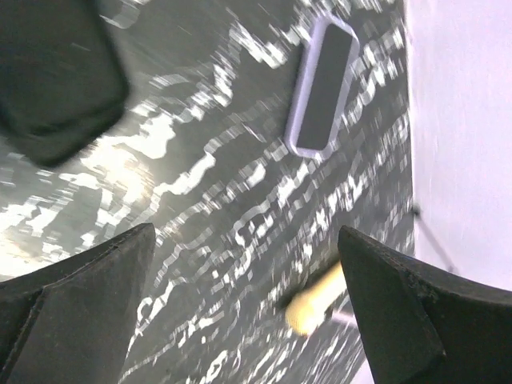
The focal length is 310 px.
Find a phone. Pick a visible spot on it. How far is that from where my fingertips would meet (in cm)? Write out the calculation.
Where the fingertips would meet: at (246, 232), depth ≈ 14.9 cm
Phone: at (322, 88), depth ≈ 36.2 cm
Forward = object depth - fingertip depth = 36.2 - 14.9 = 21.3 cm
Right of the fingertips ≈ 8.6 cm
Down from the fingertips ≈ -14.1 cm
Total distance = √(forward² + right² + down²) = √(21.3² + 8.6² + (-14.1)²) = 27.0 cm
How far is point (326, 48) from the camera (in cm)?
34.4
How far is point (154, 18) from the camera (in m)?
0.23
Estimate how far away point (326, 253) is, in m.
0.51
